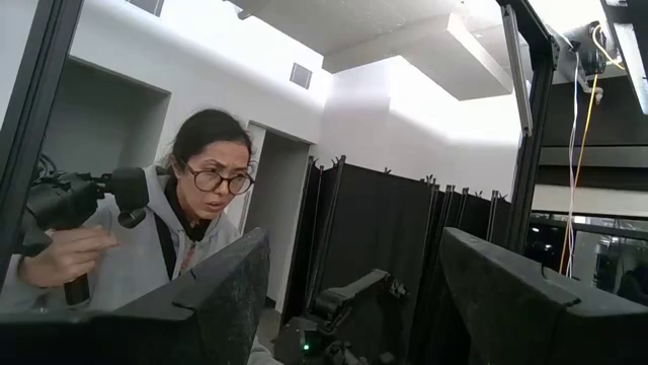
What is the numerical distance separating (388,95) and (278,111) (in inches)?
46.02

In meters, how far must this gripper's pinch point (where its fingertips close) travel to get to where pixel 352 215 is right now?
2.426

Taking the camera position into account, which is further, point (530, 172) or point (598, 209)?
point (598, 209)

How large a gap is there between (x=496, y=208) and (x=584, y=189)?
110.7 cm

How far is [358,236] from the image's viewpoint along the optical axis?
2.519 meters

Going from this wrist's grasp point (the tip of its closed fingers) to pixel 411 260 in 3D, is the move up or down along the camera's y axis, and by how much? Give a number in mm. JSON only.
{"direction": "down", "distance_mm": 609}

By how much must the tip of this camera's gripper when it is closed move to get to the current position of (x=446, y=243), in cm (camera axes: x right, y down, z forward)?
(2.6, 0.0, -0.6)

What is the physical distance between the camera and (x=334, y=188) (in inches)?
99.76

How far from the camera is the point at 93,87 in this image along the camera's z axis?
308.2 centimetres

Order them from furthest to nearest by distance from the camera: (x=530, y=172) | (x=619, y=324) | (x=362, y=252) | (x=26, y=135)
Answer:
(x=362, y=252)
(x=530, y=172)
(x=26, y=135)
(x=619, y=324)

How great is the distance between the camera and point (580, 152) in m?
3.199

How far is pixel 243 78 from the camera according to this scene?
3.351 meters

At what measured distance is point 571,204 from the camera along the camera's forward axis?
322.2 centimetres

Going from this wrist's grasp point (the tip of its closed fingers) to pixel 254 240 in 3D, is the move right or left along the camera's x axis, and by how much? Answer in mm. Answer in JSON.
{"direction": "left", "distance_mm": 32}

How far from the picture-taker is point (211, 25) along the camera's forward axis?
3.191 meters

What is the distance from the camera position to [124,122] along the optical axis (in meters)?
3.247

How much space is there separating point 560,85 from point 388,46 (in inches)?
75.05

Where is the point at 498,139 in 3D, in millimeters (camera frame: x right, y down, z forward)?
(1708, -448, 3323)

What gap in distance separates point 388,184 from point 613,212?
2.187 m

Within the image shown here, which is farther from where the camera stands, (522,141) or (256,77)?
(256,77)

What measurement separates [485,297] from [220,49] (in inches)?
142.16

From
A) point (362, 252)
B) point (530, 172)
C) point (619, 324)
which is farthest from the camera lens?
point (362, 252)

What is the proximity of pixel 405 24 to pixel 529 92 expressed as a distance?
2582mm

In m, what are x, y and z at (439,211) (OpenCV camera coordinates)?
(0.974, 0.246, 2.921)

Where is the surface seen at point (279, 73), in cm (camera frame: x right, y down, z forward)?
(-54.3, -118.7, 354.7)

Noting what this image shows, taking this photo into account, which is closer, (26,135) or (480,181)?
(26,135)

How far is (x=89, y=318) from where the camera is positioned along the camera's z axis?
36mm
